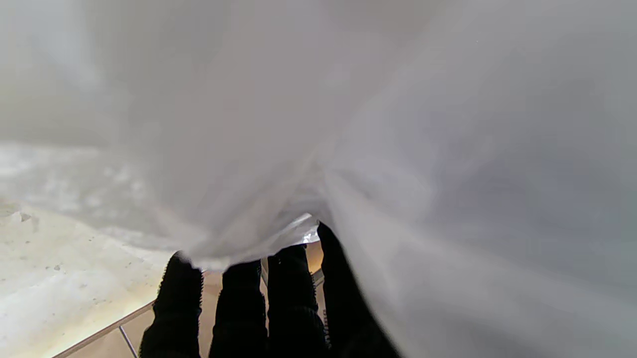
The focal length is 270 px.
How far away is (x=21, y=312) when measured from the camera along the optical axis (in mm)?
343

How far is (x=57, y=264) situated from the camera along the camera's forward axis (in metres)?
0.367

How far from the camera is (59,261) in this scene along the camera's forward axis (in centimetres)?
36.8

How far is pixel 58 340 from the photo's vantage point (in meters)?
0.362

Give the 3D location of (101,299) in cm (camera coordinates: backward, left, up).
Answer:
(-38.7, 29.5, -17.4)

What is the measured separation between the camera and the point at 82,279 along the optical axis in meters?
0.378

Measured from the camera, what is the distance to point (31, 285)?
0.350m

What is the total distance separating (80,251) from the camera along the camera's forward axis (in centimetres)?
38.1

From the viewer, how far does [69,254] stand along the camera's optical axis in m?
0.374

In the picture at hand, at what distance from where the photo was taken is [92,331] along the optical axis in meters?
0.382

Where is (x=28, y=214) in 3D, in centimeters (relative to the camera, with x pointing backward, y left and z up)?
(-36.0, 37.6, -4.9)

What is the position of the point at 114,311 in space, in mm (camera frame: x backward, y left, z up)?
(-395, 281, -195)
